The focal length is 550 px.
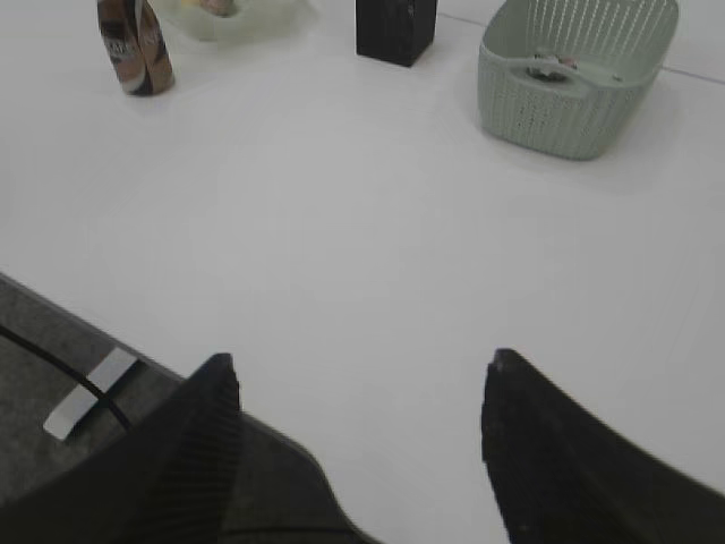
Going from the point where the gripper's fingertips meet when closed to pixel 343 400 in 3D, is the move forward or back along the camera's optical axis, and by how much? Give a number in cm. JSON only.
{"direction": "forward", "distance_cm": 24.9}

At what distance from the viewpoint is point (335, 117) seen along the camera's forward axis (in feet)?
1.914

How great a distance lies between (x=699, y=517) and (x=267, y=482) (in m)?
1.162

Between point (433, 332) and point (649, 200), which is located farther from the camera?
point (649, 200)

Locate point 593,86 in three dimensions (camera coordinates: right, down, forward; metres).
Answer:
(0.185, -0.133, 0.455)

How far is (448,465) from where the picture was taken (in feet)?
1.120

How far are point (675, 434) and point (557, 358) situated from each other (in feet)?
0.268

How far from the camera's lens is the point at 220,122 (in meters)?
0.579

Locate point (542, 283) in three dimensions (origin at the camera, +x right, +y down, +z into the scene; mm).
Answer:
(138, 26, 433)

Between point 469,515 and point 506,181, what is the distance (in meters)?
0.295

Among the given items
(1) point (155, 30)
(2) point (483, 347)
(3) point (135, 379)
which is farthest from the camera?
(3) point (135, 379)

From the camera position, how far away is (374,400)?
1.212ft

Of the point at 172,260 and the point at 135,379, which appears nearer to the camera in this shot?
the point at 172,260

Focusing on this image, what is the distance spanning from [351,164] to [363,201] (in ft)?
0.170

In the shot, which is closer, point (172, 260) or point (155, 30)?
point (172, 260)

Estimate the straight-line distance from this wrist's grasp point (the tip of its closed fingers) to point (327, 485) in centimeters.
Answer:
24.8

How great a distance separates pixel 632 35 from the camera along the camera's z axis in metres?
0.602

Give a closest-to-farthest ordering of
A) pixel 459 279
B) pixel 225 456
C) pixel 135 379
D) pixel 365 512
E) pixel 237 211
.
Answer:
1. pixel 225 456
2. pixel 365 512
3. pixel 459 279
4. pixel 237 211
5. pixel 135 379

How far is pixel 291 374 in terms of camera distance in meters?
0.383

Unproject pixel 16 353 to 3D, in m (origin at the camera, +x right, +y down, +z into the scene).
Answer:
(-0.802, 0.236, 1.290)

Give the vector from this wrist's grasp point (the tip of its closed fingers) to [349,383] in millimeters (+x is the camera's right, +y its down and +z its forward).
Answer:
(-9, 65, 257)

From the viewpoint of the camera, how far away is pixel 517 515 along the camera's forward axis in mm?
98

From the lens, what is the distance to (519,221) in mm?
478

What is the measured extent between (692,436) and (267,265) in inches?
12.51

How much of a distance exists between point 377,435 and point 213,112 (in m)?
0.393

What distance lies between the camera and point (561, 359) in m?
0.388

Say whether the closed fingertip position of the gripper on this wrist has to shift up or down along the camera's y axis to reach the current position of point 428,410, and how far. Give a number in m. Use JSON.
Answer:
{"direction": "down", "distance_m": 0.079}
